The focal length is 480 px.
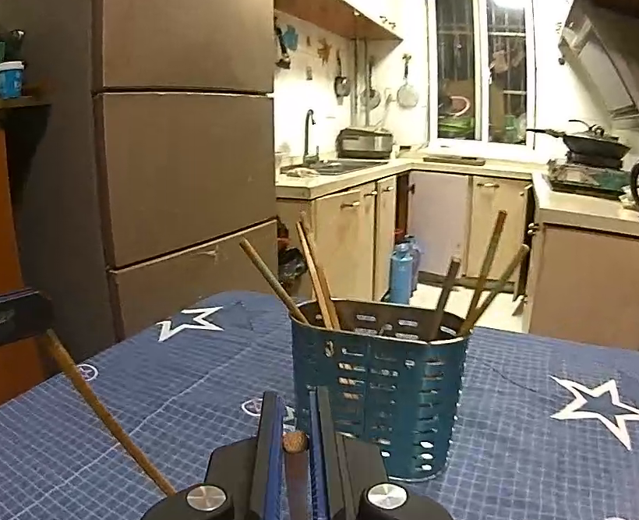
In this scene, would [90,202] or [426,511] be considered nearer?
[426,511]

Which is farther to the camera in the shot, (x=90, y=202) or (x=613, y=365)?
(x=90, y=202)

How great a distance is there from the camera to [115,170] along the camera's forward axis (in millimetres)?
840

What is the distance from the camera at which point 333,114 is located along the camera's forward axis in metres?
3.113

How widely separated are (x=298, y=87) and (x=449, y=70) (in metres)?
1.279

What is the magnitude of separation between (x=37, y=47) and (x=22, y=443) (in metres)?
0.887

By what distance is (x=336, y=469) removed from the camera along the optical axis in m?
0.089

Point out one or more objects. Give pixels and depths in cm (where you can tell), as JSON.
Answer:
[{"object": "perforated blue utensil holder", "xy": [380, 394], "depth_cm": 37.5}, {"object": "chopstick", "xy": [298, 518]}]

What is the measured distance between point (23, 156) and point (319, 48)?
2.266m

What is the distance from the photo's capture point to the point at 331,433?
10.0 centimetres

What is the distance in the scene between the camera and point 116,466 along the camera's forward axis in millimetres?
393

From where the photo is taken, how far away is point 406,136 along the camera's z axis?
3.360 meters

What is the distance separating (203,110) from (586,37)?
6.493 feet

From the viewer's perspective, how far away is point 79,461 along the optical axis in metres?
0.394

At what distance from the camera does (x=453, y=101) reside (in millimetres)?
3292

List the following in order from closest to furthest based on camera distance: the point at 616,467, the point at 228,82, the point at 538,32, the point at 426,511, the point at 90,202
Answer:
1. the point at 426,511
2. the point at 616,467
3. the point at 90,202
4. the point at 228,82
5. the point at 538,32

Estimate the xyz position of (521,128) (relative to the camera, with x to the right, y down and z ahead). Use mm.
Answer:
(1461, -950, 3159)

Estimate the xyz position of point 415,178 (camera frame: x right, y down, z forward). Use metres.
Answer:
(0.615, -0.516, 2.998)
